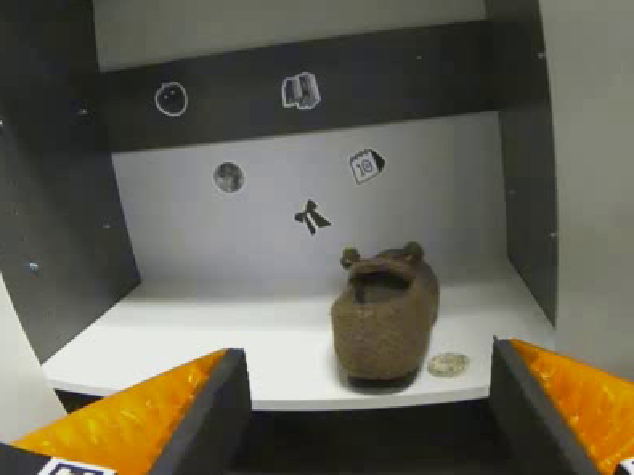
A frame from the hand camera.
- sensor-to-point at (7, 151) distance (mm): 430
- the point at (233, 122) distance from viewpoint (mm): 618
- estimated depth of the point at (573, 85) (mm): 258
